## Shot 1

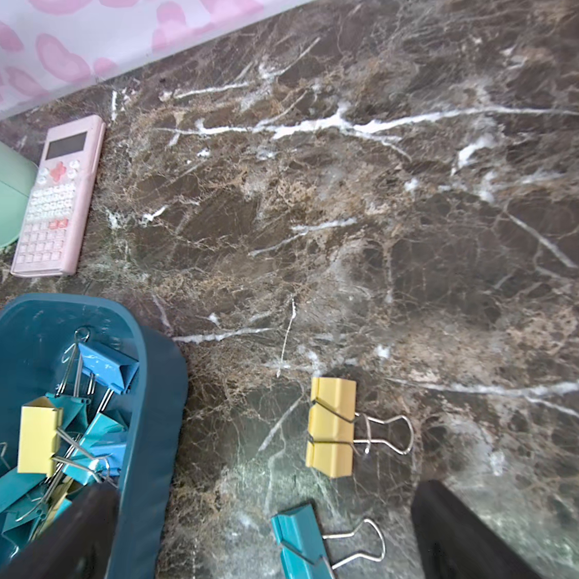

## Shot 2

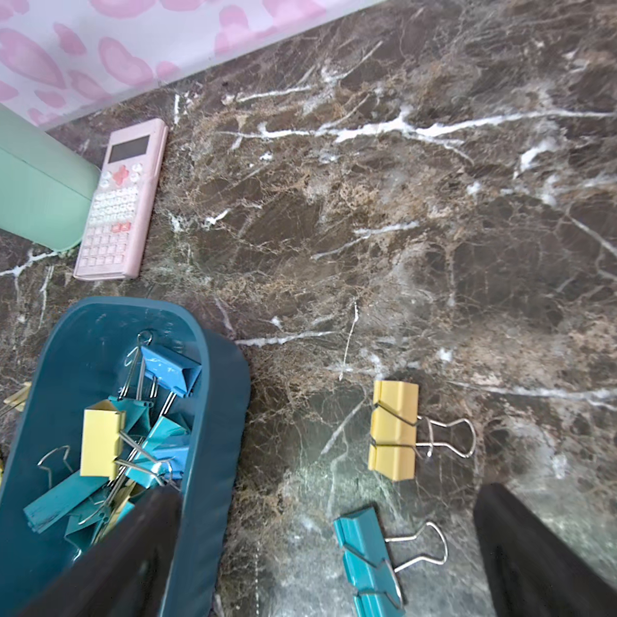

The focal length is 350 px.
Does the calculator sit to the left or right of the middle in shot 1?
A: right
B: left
B
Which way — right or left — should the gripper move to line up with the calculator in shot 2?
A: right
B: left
B
